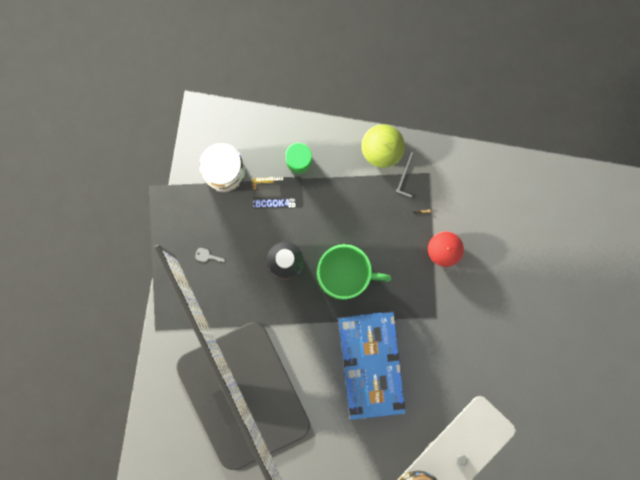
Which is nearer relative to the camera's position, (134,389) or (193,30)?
(134,389)

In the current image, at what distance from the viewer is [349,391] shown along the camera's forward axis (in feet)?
9.558

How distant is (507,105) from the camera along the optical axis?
3.777 metres

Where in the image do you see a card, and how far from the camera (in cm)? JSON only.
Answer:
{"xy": [277, 192], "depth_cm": 299.6}

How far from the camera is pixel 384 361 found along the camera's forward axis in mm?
2917

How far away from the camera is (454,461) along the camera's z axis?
9.167 feet

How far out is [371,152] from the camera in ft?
9.655

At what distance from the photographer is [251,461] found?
9.707ft

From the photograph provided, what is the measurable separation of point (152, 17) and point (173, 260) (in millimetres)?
1177

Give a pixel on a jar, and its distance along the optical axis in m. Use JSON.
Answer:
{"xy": [222, 167], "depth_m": 2.870}

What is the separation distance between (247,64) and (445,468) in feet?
4.247

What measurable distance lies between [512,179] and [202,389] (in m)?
0.653

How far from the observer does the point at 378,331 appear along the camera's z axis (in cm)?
292.0

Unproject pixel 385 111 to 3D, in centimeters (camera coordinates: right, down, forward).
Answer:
(14.4, -28.3, 377.3)

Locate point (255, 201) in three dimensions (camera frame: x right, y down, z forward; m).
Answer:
(-0.113, -0.067, 2.994)

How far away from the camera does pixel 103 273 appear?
12.291 ft

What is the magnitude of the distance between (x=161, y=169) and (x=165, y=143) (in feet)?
0.190

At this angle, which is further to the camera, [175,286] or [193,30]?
[193,30]
